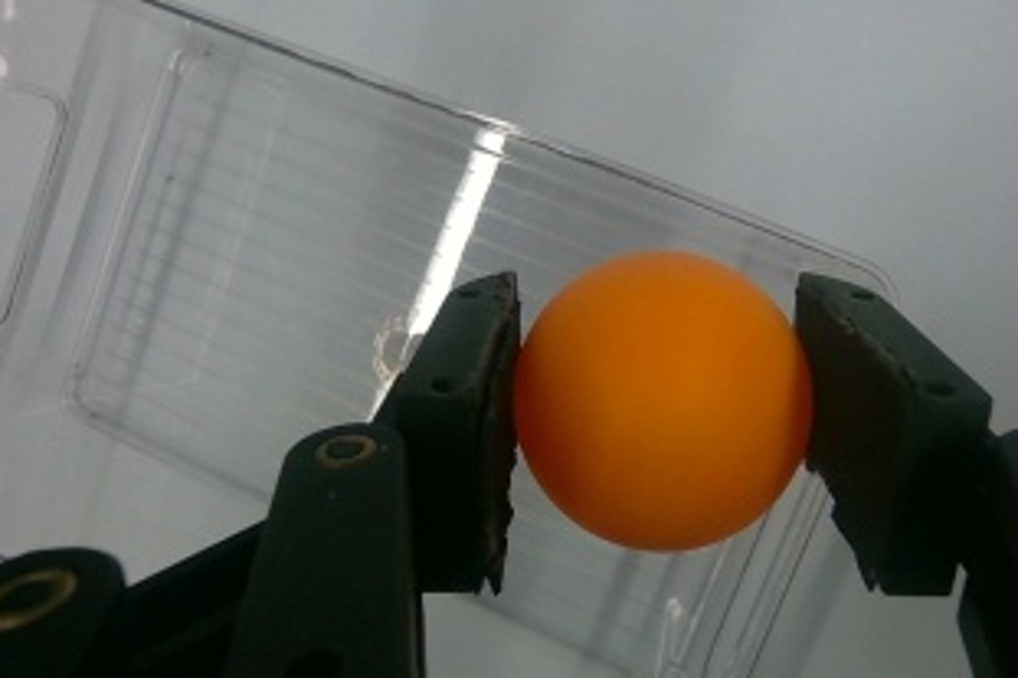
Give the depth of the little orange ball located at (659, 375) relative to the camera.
about 2.9 inches
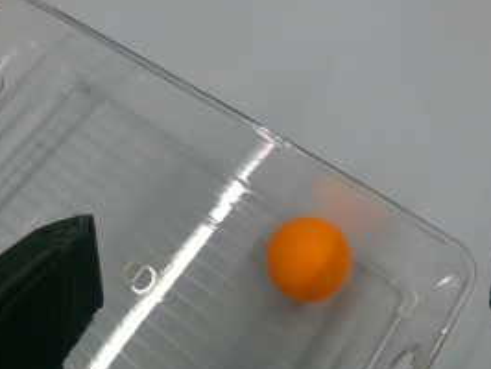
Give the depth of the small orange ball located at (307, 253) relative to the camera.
about 6.9 inches
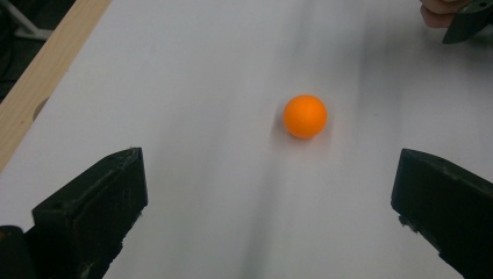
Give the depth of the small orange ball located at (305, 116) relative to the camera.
about 8.5 inches
